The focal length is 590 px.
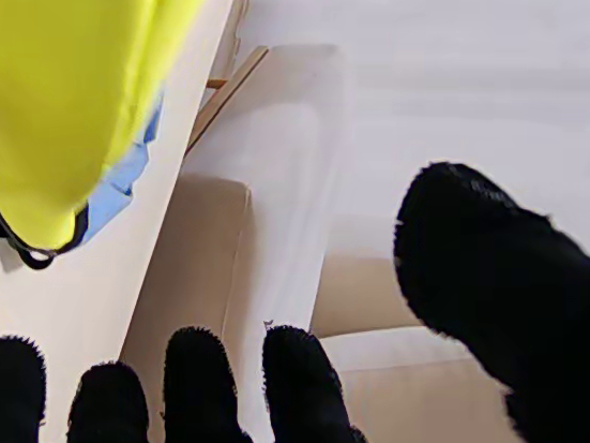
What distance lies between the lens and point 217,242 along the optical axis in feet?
2.047

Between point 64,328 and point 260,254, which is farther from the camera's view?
point 260,254

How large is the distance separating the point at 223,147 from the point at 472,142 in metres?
0.287

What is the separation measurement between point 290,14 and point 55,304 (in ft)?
1.878

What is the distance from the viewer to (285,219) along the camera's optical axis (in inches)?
24.96

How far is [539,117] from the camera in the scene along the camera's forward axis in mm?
665

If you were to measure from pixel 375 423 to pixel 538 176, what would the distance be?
0.306m

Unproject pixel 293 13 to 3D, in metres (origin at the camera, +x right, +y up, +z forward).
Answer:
(-0.002, 0.289, 0.799)

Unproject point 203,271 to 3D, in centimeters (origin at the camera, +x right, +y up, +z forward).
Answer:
(-9.6, -5.2, 61.2)

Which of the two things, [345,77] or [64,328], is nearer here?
[64,328]

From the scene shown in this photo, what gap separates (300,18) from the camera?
793mm

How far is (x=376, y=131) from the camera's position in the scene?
0.688 m

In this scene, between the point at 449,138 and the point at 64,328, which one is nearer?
the point at 64,328

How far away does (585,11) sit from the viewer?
72.7cm

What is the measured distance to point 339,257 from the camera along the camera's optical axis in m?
0.608

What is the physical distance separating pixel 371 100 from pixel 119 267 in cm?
39.8

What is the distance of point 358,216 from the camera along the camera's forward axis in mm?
630
